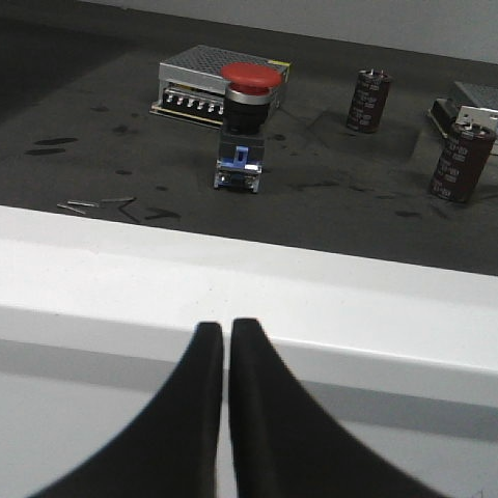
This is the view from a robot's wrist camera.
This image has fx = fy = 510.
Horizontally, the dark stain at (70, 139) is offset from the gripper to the left.
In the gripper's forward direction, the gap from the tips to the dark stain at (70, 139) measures 27.9 cm.
